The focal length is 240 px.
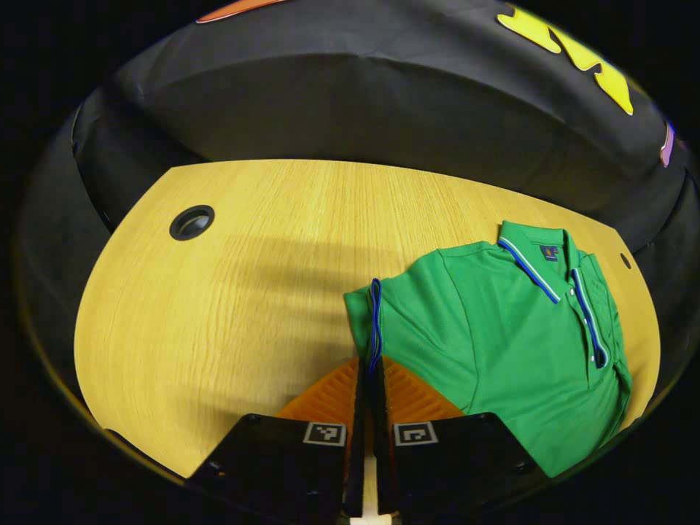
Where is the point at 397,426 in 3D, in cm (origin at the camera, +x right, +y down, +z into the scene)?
(1.4, 6.5, 6.1)

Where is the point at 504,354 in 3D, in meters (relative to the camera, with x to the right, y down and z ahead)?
(0.119, 0.082, 0.141)

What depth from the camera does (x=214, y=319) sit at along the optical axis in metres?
0.149

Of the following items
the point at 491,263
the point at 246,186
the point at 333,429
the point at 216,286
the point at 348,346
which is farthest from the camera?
the point at 246,186

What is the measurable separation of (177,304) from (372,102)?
299 millimetres

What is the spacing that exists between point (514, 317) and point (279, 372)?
0.635 feet

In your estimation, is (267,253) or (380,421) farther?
(267,253)

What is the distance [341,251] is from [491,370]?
161 millimetres

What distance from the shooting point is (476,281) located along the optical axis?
0.180 meters

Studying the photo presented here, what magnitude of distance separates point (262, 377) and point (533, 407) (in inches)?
8.30

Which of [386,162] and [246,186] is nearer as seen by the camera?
[246,186]

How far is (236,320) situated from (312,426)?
112 mm

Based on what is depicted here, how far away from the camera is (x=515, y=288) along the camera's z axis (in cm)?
18.0

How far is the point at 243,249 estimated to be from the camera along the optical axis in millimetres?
189

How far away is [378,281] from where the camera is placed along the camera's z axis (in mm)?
169

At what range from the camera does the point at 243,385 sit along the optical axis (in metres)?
0.123

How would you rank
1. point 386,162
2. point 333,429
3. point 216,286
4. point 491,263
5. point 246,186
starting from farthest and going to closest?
point 386,162, point 246,186, point 491,263, point 216,286, point 333,429

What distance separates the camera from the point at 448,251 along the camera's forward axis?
0.640ft

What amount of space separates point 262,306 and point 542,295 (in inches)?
10.14

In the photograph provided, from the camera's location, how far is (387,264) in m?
0.188

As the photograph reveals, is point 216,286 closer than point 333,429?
No

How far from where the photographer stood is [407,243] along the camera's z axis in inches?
7.95

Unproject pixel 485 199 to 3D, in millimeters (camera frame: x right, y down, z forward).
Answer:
(178, -98, 261)
